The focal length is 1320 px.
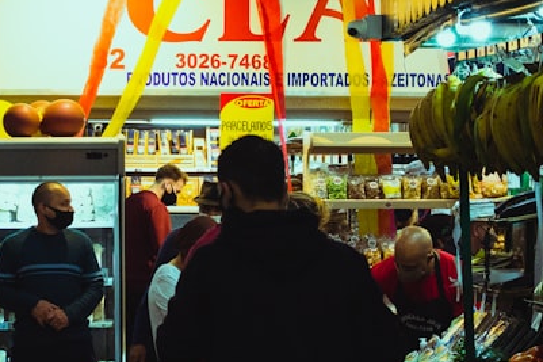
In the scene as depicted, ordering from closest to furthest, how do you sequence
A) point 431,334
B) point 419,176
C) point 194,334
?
point 194,334
point 431,334
point 419,176

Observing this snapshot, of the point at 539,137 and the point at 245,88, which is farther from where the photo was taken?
the point at 245,88

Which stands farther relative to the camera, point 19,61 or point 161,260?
point 19,61

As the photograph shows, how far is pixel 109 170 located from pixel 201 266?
5.30m

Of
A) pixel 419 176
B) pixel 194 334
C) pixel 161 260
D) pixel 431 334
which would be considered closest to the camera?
pixel 194 334

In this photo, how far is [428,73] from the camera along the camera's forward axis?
11.4 metres

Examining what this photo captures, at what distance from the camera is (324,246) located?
13.0 ft

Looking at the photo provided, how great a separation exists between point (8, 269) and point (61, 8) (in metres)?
3.64

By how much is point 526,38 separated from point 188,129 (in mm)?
5343

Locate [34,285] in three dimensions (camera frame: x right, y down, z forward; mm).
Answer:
(-1449, 640, 7992)

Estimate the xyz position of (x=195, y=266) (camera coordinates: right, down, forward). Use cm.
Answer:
(-23, 25, 393)

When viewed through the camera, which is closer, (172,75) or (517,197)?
(517,197)

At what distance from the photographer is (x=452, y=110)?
616 cm

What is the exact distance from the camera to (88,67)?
10938mm

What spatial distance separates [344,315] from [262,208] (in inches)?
15.6

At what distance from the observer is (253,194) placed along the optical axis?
155 inches

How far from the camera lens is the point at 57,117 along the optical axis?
9.30 meters

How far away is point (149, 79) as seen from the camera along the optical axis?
1102cm

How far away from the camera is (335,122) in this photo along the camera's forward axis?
38.2 ft

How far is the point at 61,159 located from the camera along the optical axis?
913cm

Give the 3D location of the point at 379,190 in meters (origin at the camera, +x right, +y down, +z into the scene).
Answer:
(0.78, 0.07, 9.70)

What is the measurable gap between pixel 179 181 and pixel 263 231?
721cm

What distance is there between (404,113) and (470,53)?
1090mm
